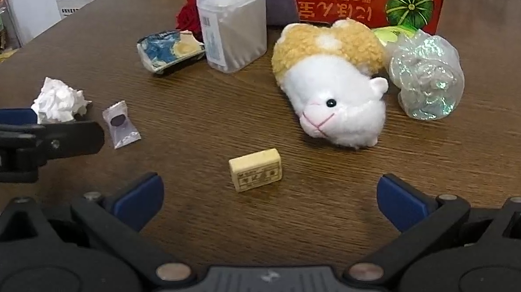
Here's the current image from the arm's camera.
**Question:** When the yellow-and-white plush is pulled away from the tissue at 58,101, which side of the yellow-and-white plush goes last, left or right?
**Answer:** Left.

**Question:** Does the right half of the photo contain more or less of the tissue than the left half?
**Answer:** Less.

**Question:** In a smallest-to-largest lineup, would putting the small yellow eraser block at 257,169 before the yellow-and-white plush be a mistake?
**Answer:** No.

**Question:** Which one would leave more free room on a small plate if set down on it, the yellow-and-white plush or the small yellow eraser block at 257,169?
**Answer:** The small yellow eraser block.

